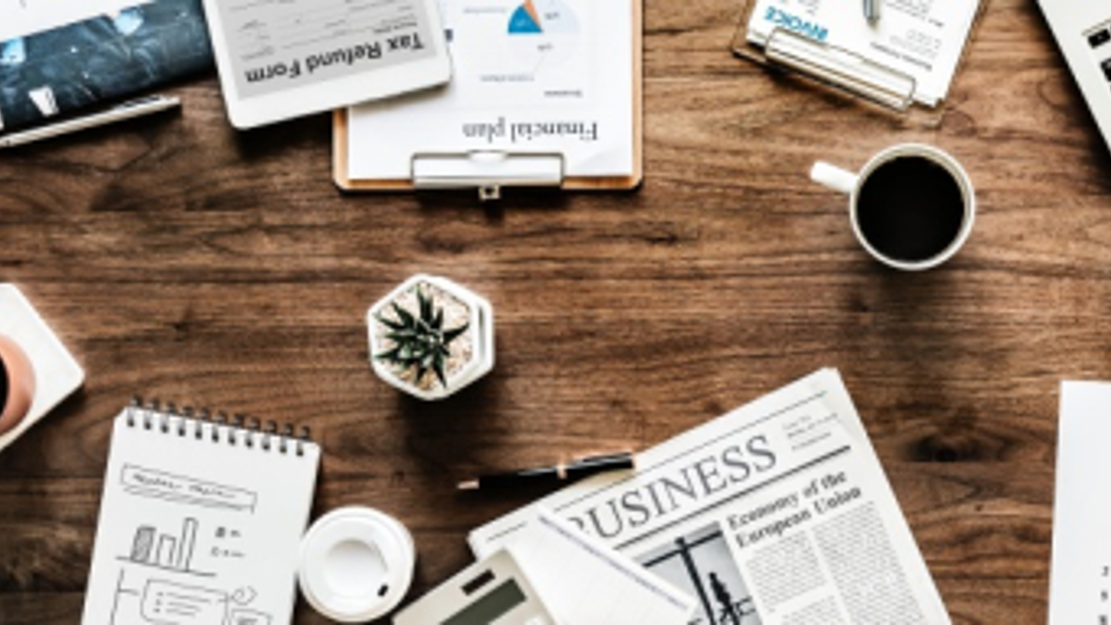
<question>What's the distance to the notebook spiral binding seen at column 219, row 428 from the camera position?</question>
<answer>Approximately 1.66 meters</answer>
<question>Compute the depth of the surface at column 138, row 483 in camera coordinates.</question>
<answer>Approximately 1.66 meters</answer>
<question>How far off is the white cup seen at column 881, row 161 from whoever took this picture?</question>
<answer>Approximately 1.61 meters</answer>
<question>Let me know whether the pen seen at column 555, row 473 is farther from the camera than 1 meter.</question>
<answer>Yes</answer>
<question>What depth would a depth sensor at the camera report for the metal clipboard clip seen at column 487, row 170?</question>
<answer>Approximately 1.64 meters</answer>
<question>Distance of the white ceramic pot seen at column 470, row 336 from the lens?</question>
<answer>Approximately 1.60 meters</answer>
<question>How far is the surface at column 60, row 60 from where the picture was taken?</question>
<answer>Approximately 1.65 meters</answer>
